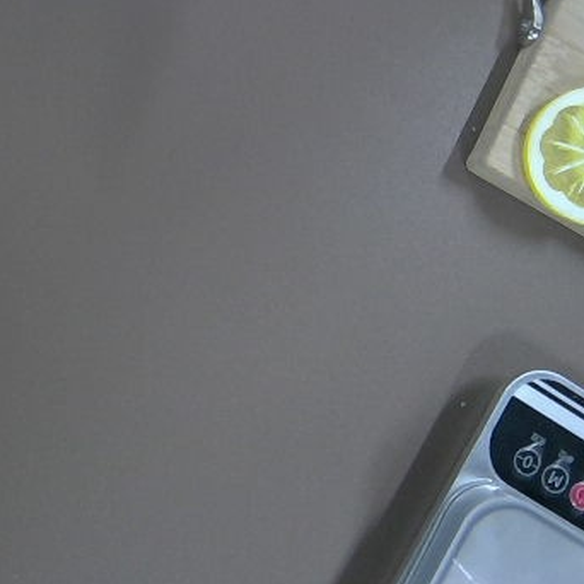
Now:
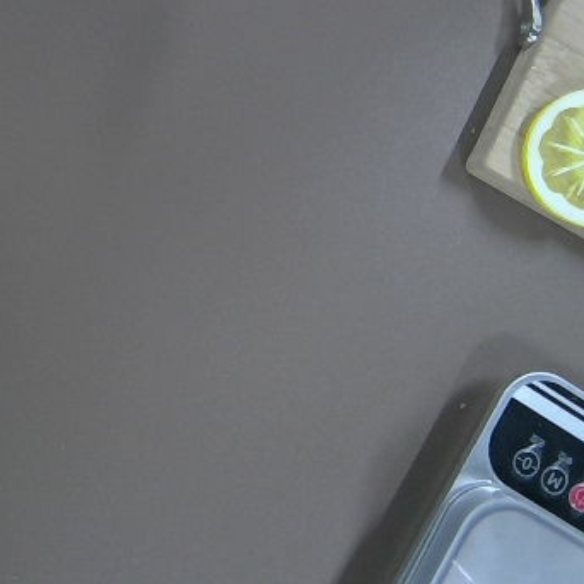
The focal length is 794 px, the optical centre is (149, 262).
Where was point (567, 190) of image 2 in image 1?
[568, 188]
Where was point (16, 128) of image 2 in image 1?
[16, 127]
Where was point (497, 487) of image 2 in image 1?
[498, 485]
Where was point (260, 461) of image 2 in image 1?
[260, 460]
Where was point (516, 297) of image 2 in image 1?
[517, 296]
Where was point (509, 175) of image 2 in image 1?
[510, 173]
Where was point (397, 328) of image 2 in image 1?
[397, 327]
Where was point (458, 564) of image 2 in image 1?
[458, 563]
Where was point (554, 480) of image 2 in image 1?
[554, 479]
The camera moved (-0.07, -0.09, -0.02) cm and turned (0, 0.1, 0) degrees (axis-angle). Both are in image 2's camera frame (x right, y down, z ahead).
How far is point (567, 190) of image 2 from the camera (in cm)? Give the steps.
Match in image 1: (568, 188)
Lens distortion: small
Without the rotation = (568, 188) rotated by (0, -0.1, 0) degrees = (566, 188)
Parallax in y = 188 - 190 = -2 px, too small to triangulate
Estimated depth ~ 33.4 cm
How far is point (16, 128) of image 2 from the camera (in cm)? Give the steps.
Match in image 1: (16, 127)
Lens distortion: small
Without the rotation = (16, 127) rotated by (0, -0.1, 0) degrees = (15, 127)
Parallax in x = 15 - 16 = -1 px, too small to triangulate
Estimated depth ~ 33.0 cm
